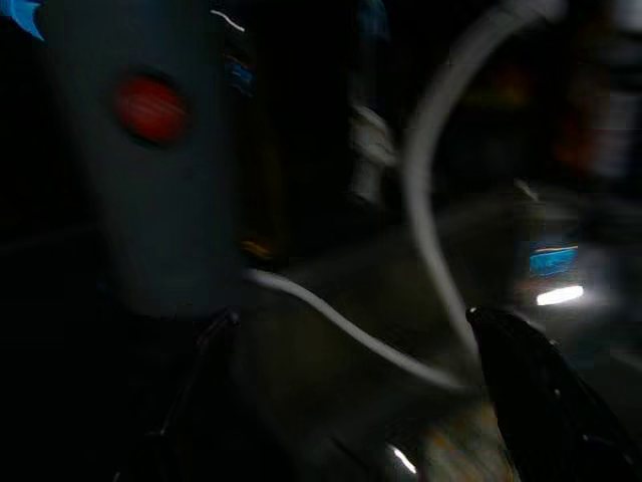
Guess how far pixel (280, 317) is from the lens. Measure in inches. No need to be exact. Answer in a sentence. From where the picture was taken, pixel (280, 317) is about 16 in away.
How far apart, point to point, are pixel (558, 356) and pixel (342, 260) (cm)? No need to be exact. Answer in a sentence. distance from pixel (558, 356) to pixel (342, 260) is roughly 37 cm
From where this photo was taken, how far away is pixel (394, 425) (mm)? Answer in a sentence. The depth of pixel (394, 425) is 438 mm.
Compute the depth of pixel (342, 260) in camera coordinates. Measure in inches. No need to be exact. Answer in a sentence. In this image, the depth of pixel (342, 260) is roughly 18 in.
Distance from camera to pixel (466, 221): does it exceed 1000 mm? no
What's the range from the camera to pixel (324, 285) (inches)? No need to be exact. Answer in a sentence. The estimated depth of pixel (324, 285) from the camera is 17 in.
